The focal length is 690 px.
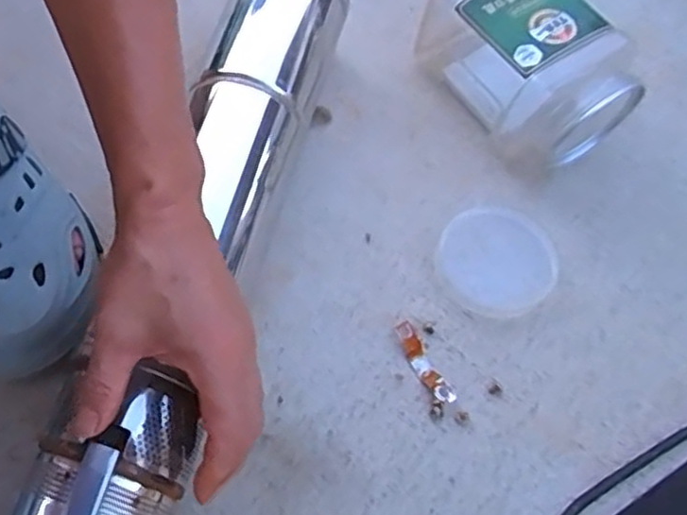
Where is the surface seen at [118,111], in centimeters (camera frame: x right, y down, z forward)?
(-10.4, -6.8, 30.9)

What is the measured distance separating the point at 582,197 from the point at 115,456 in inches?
15.72

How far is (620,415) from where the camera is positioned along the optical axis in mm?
499

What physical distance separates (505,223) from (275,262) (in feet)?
0.57

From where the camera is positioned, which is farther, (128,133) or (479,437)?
(479,437)

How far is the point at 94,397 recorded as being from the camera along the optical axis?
33.0 centimetres

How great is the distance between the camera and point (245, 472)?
443mm

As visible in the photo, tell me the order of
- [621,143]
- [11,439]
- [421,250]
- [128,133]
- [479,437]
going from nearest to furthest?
[128,133]
[11,439]
[479,437]
[421,250]
[621,143]

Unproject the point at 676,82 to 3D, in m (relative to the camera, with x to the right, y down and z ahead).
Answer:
(0.261, -0.140, 0.622)

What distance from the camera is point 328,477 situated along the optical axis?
45.0 centimetres

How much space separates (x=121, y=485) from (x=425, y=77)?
0.41m

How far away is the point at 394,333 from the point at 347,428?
3.07 inches

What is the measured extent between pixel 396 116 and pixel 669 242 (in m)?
0.22

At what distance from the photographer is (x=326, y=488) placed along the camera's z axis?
0.45m

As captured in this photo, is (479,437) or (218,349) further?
(479,437)

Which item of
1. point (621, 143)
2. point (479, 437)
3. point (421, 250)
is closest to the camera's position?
point (479, 437)

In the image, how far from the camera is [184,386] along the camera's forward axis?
37.8cm

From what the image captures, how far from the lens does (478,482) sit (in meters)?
0.47

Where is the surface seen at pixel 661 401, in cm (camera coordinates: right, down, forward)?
(20.7, 9.7, 50.8)

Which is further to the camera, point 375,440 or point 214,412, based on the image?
point 375,440

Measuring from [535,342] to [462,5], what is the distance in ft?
0.81

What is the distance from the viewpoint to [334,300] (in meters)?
0.50

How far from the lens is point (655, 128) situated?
60.1 centimetres
